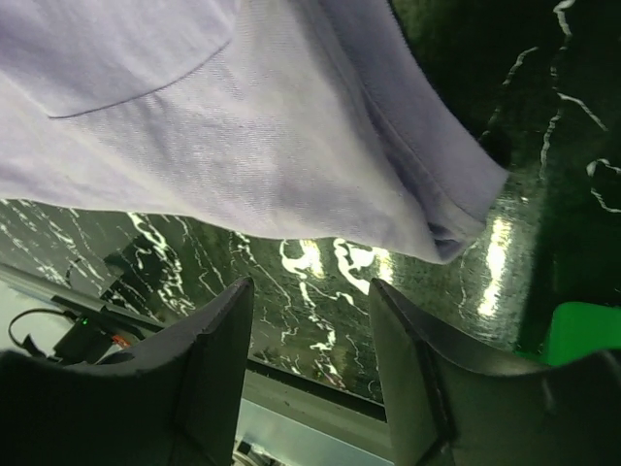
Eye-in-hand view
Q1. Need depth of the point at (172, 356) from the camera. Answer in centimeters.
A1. 8

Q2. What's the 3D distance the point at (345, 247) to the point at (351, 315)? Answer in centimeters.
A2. 7

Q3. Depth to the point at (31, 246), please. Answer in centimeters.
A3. 46

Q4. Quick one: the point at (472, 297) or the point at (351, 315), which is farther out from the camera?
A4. point at (351, 315)

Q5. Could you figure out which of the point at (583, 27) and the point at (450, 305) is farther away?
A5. point at (450, 305)

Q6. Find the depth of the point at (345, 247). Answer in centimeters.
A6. 20

